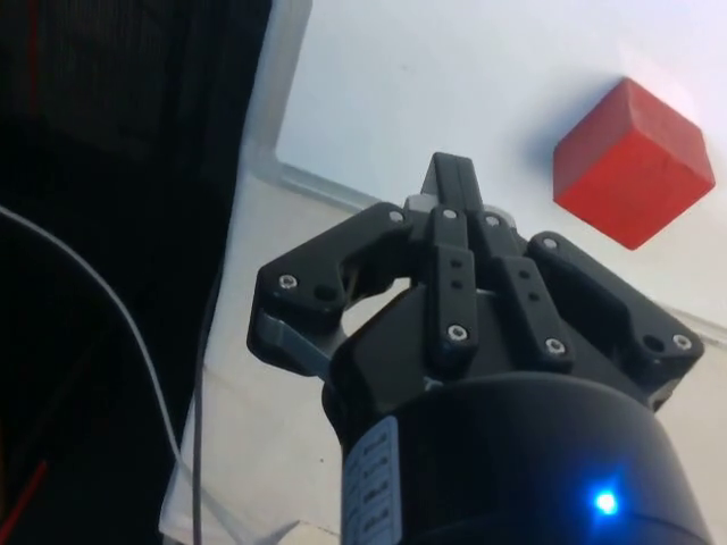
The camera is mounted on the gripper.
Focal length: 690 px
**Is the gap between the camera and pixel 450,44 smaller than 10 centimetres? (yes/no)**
No

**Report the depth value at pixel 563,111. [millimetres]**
351 millimetres

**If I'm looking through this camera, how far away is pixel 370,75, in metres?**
0.359 metres

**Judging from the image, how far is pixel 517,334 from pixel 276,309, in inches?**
2.1 inches

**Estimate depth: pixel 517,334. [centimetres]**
14.8 centimetres

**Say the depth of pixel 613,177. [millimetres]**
309 millimetres

